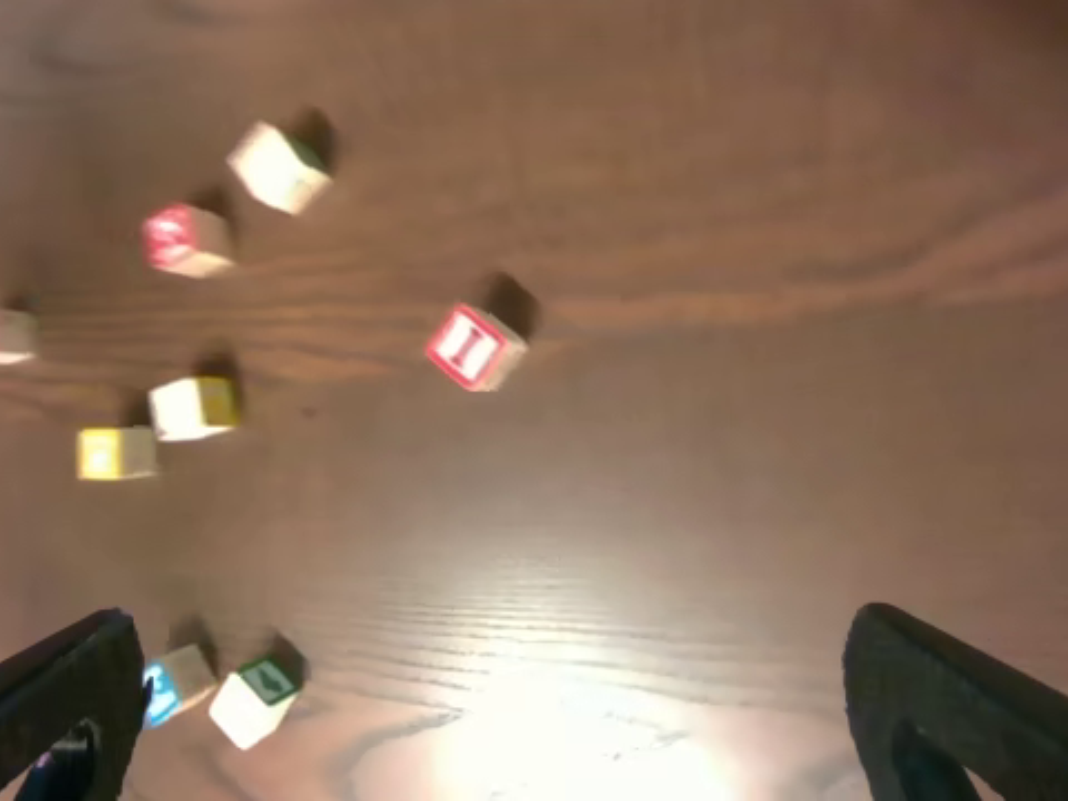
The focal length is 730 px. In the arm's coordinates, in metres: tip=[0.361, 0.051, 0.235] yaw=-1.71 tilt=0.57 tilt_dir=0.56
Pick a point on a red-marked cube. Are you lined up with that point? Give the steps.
Red-marked cube: pixel (185, 232)
Spot straight below the gripper: (695, 477)
Offset right in the image ≈ -0.270 m
Offset up in the image ≈ 0.125 m
Image right, in the arm's axes = (cos(yaw), sin(yaw)) = (cos(-1.71), sin(-1.71)) = (-0.139, -0.990)
Image up, in the arm's axes = (-sin(yaw), cos(yaw)) = (0.990, -0.139)
Move = offset right × image right + offset up × image up = -0.270 × (-0.139, -0.990) + 0.125 × (0.990, -0.139) = (0.161, 0.250) m
New position = tip + move = (0.361, 0.051) + (0.161, 0.250) = (0.522, 0.301) m
Length of the move = √(0.161² + 0.250²) = 0.297 m
Lined up (within 0.02 m)? 0.297 ≥ 0.02, so no
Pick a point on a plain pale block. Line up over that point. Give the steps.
Plain pale block: pixel (194, 412)
Spot straight below the gripper: (695, 477)
Offset right in the image ≈ -0.263 m
Offset up in the image ≈ 0.025 m
Image right, in the arm's axes = (cos(yaw), sin(yaw)) = (cos(-1.71), sin(-1.71)) = (-0.139, -0.990)
Image up, in the arm's axes = (-sin(yaw), cos(yaw)) = (0.990, -0.139)
Move = offset right × image right + offset up × image up = -0.263 × (-0.139, -0.990) + 0.025 × (0.990, -0.139) = (0.061, 0.257) m
New position = tip + move = (0.361, 0.051) + (0.061, 0.257) = (0.422, 0.308) m
Length of the move = √(0.061² + 0.257²) = 0.264 m
Lined up to begin with (within 0.02 m)? 0.264 ≥ 0.02, so no
